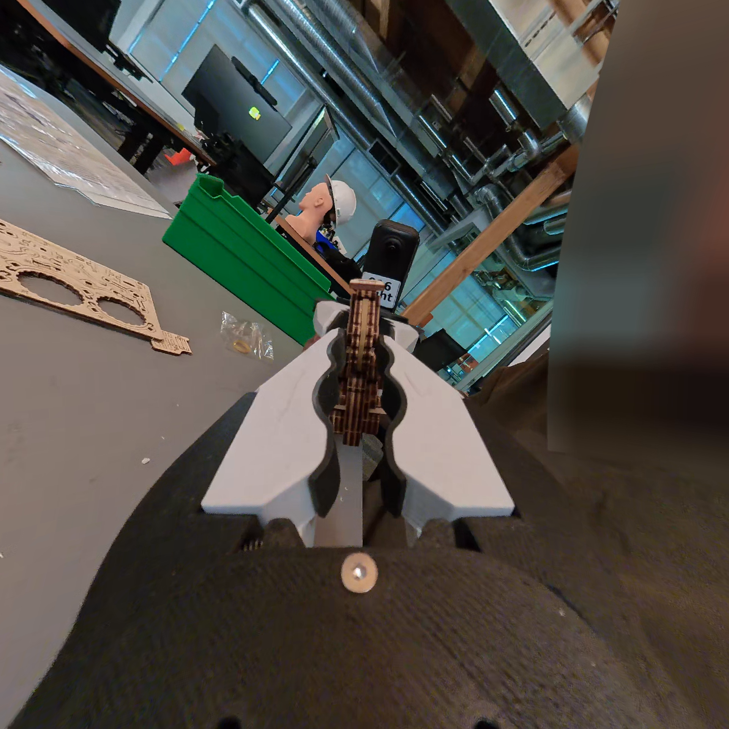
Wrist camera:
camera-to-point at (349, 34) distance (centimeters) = 371.0
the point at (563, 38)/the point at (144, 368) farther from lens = point at (563, 38)
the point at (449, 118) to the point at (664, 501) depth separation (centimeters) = 349.2
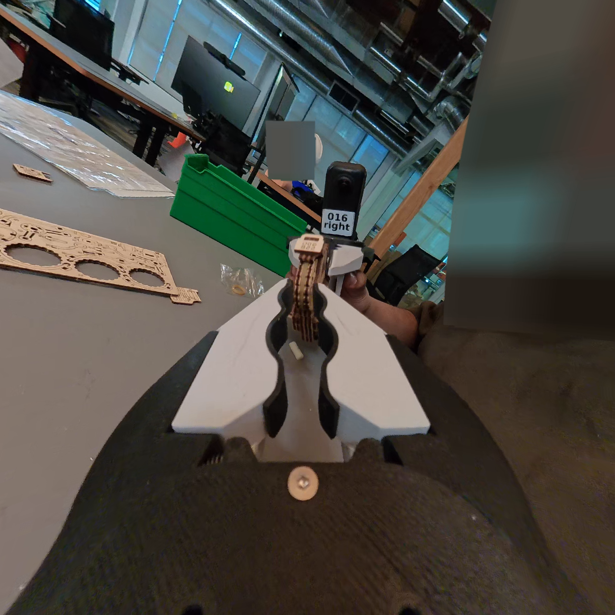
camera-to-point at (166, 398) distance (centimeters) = 7.1
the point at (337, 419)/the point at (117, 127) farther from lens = point at (117, 127)
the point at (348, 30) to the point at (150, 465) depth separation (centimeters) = 347.2
